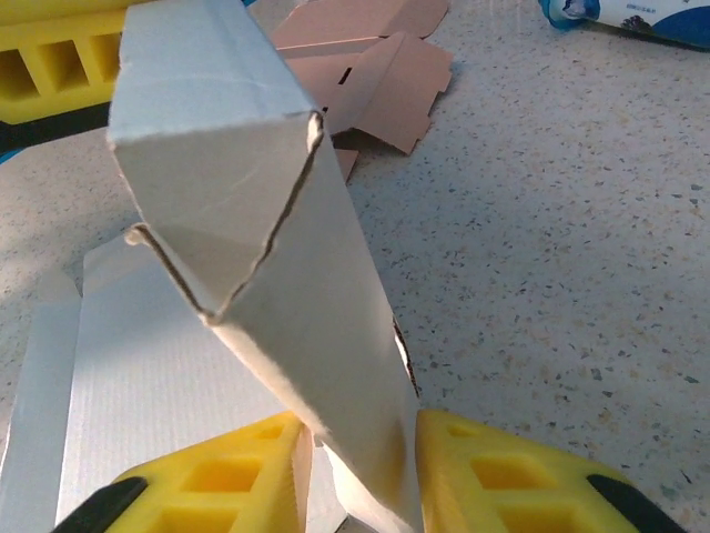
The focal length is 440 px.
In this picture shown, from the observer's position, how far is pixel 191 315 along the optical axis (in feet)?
0.784

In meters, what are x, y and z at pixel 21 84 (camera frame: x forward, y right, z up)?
(0.098, -0.077, 0.043)

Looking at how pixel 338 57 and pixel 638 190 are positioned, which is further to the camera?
pixel 338 57

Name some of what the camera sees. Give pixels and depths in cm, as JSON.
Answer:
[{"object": "box floor", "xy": [133, 378], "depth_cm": 22.2}]

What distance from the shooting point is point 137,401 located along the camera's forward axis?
0.211 meters

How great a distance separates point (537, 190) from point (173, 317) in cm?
20.7

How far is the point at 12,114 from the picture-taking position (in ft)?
0.318

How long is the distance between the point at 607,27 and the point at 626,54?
0.042 meters

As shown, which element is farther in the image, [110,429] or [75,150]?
[75,150]

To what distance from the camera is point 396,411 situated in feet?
0.296

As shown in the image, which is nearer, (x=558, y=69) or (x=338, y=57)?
(x=558, y=69)

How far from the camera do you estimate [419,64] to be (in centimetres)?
29.5

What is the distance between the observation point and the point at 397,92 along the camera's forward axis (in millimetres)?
283

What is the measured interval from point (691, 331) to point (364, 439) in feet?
0.462

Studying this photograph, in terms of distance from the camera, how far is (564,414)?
15.0 cm

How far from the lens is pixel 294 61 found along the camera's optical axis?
0.362m

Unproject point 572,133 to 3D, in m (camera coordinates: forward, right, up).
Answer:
(0.238, 0.120, 0.076)

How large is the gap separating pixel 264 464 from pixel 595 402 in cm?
12.8
